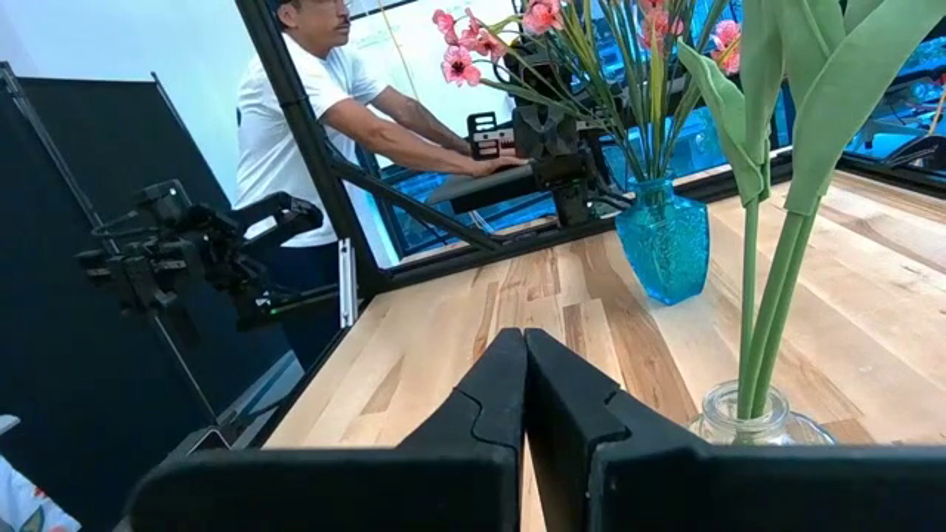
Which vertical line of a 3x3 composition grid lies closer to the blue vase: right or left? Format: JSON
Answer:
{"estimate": "right"}
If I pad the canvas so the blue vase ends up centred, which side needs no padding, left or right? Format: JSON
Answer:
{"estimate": "left"}
